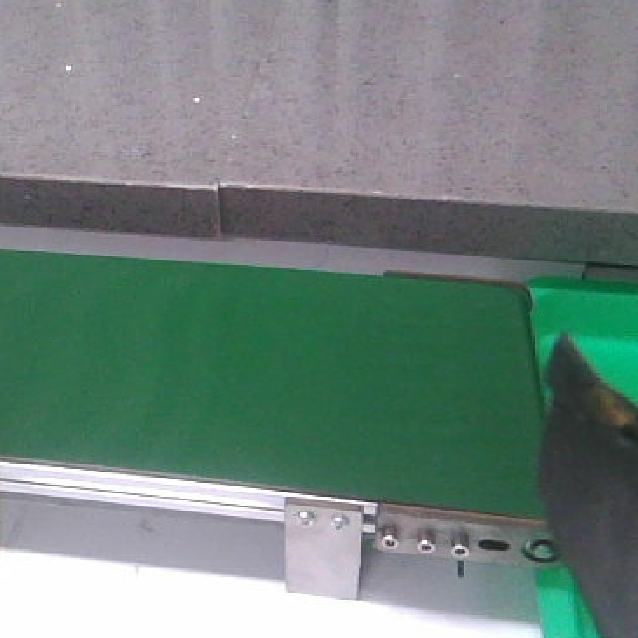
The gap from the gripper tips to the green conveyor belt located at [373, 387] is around 313 mm.
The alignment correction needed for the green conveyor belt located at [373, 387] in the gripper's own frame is 59 mm right and 157 mm down.
